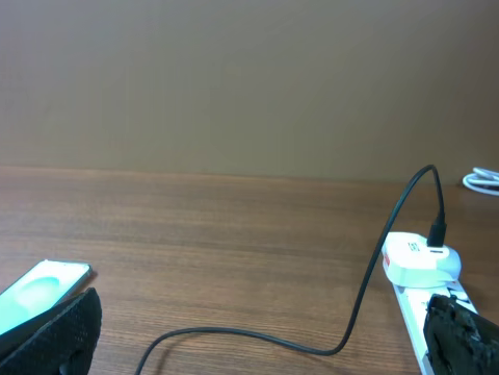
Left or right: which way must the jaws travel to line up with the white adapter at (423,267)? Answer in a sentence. The answer is right.
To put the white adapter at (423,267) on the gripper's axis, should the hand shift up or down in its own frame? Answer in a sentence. You'd move down.
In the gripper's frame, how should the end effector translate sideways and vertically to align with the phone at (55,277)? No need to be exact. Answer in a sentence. The gripper should go 23 cm left and 17 cm down.
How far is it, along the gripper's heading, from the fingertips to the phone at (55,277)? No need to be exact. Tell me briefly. 22 cm from the fingertips.
